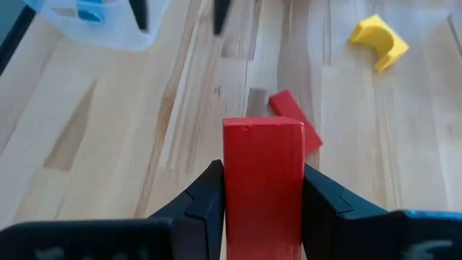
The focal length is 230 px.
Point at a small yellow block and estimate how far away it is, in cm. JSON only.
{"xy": [372, 33], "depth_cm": 29.5}
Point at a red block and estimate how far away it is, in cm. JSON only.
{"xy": [263, 141], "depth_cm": 8.2}
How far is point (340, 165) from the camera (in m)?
0.256
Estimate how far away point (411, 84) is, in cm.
29.2
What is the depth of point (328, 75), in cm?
29.6
